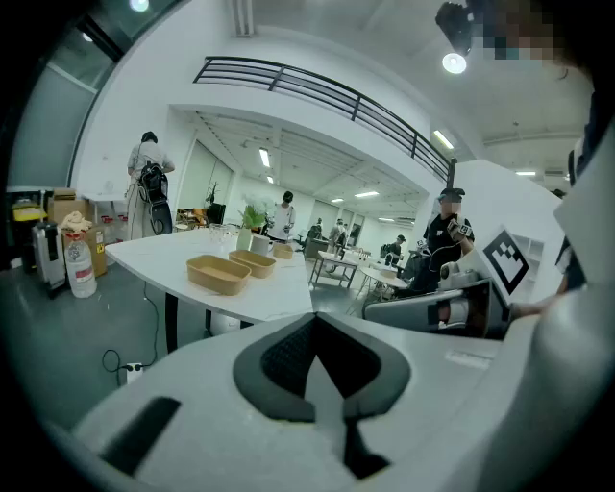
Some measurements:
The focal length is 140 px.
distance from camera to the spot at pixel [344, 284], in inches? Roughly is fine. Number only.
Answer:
110
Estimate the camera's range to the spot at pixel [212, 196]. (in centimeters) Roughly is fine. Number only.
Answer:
403
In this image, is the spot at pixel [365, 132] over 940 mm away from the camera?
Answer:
yes
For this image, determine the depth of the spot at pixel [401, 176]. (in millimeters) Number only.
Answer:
2481
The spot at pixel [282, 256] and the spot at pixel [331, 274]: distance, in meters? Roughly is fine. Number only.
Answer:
2.11
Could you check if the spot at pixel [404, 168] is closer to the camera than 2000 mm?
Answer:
no
